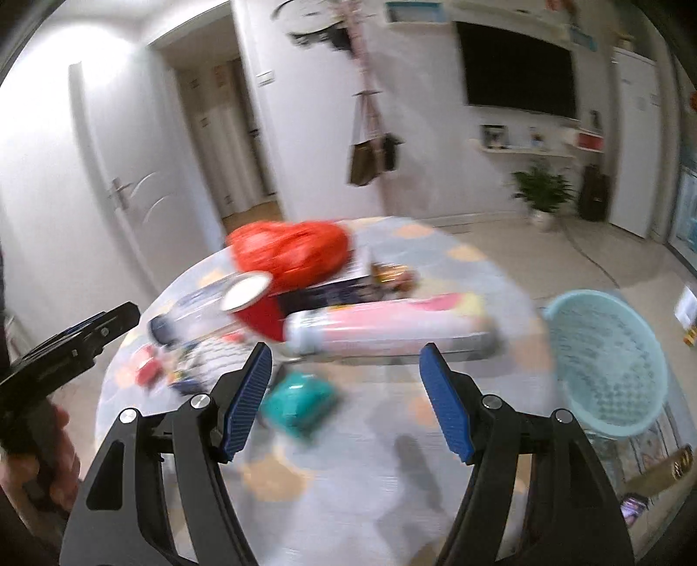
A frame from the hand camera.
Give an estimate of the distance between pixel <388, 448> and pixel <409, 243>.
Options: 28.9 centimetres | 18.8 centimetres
28.9 centimetres
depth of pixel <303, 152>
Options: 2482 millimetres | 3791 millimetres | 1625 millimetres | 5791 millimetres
1625 millimetres
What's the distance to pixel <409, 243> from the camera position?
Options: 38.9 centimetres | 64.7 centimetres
38.9 centimetres
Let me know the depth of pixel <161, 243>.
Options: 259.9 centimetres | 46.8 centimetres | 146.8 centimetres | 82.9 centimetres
146.8 centimetres
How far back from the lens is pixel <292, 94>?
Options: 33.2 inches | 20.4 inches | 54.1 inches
54.1 inches
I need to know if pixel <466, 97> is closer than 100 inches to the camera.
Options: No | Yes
Yes
